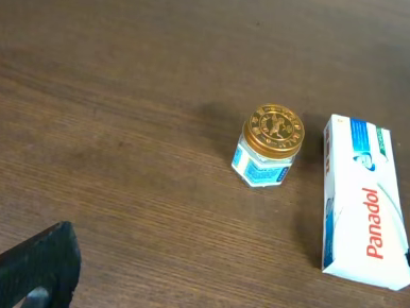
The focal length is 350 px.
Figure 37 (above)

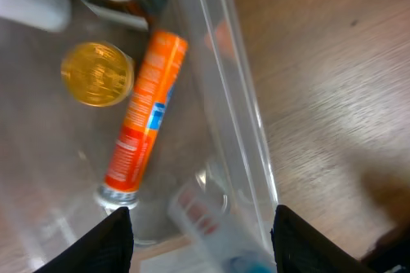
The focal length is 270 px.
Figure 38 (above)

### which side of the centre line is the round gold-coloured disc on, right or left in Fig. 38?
left

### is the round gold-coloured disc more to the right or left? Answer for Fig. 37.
right

